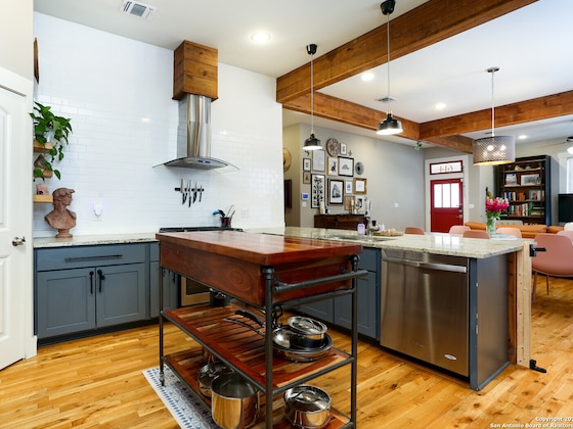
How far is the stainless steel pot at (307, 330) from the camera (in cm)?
167.0
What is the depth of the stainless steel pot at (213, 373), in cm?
192.5
